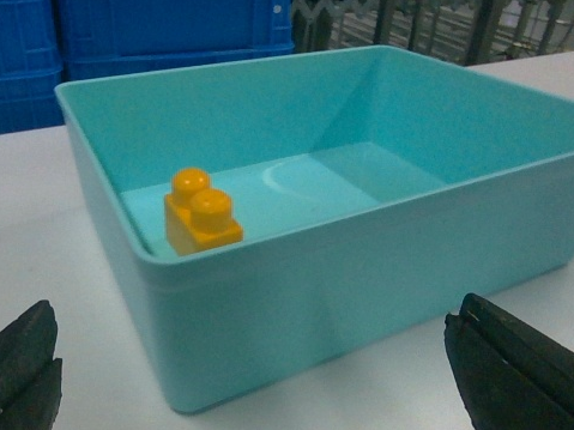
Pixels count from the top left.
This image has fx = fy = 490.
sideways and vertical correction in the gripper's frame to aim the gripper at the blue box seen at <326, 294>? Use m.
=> To center the blue box seen at <326, 294> on the tool axis, the gripper moves 0.042 meters right and 0.081 meters down.
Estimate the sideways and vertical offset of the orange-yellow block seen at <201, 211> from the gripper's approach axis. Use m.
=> The sideways and vertical offset from the gripper's axis to the orange-yellow block seen at <201, 211> is 0.016 meters left and 0.082 meters down.
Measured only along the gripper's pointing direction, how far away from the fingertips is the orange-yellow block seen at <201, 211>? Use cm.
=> 16.5 centimeters more.
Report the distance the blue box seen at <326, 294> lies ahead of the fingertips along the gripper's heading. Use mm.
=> The blue box seen at <326, 294> is 92 millimeters ahead.
